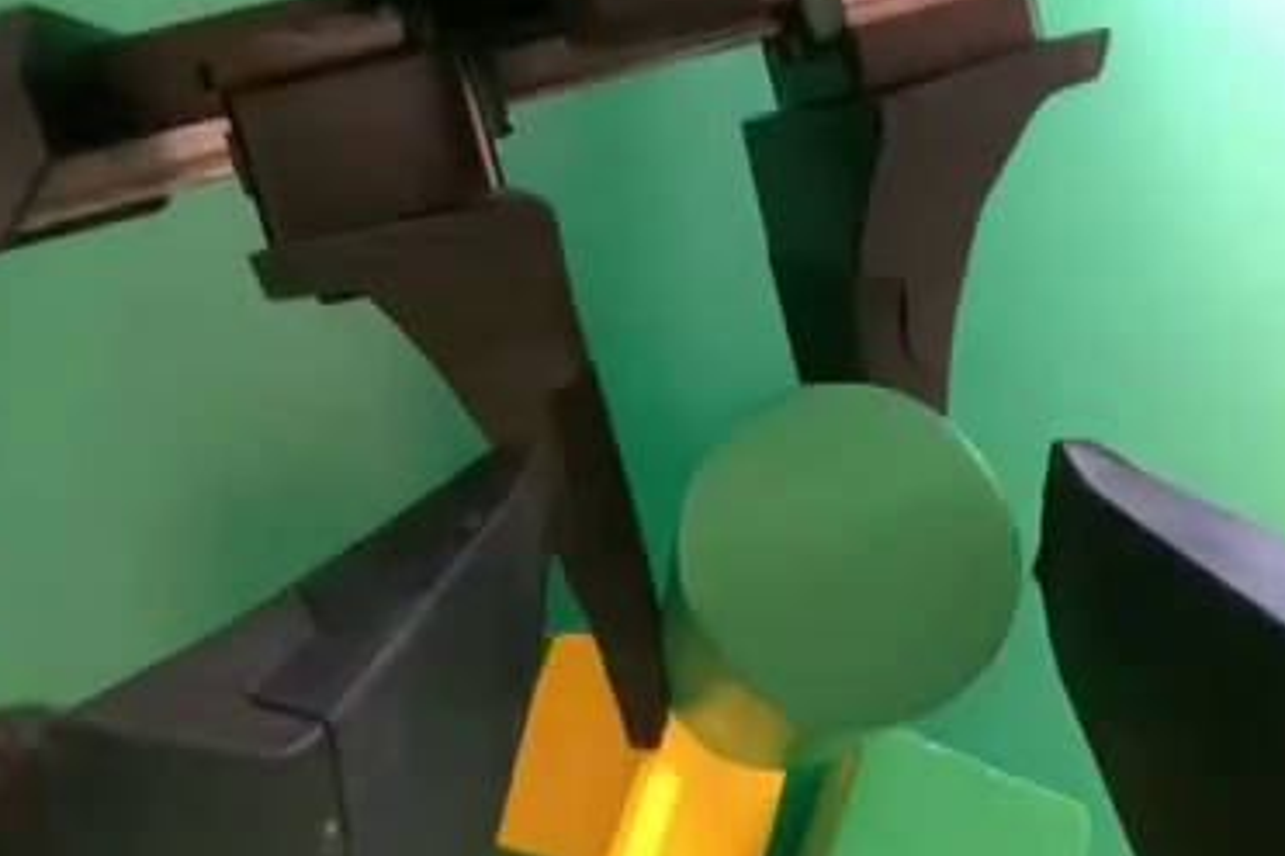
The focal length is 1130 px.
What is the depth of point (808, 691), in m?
0.09
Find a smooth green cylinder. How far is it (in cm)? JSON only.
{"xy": [850, 549], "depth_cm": 9.4}
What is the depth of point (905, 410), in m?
0.10
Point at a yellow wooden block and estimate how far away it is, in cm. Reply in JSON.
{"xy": [649, 823], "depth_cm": 13.7}
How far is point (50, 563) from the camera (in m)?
0.17
